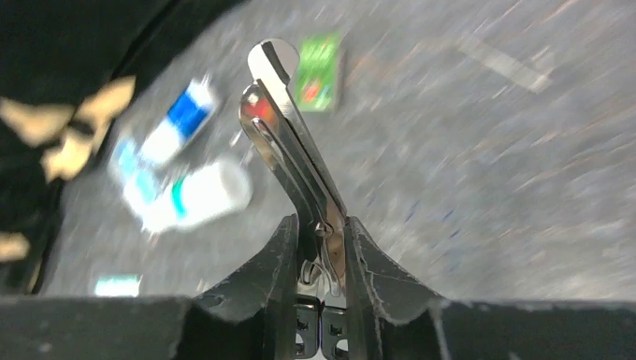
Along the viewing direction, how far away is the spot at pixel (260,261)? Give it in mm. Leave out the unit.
101
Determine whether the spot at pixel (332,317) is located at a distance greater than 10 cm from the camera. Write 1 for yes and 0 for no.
1
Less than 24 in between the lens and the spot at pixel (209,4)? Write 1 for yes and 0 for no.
1
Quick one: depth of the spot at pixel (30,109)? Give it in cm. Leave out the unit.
38.5
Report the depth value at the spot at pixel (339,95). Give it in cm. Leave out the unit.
32.6
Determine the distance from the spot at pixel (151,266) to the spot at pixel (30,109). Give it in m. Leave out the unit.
0.187
